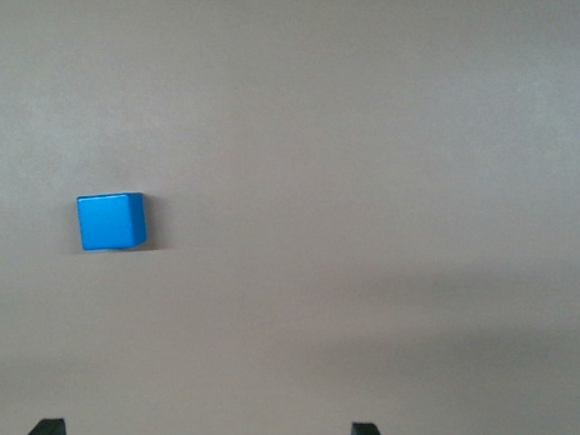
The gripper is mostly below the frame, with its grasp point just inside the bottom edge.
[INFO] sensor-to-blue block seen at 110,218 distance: 0.444 meters
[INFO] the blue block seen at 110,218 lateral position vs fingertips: 0.110 meters to the left
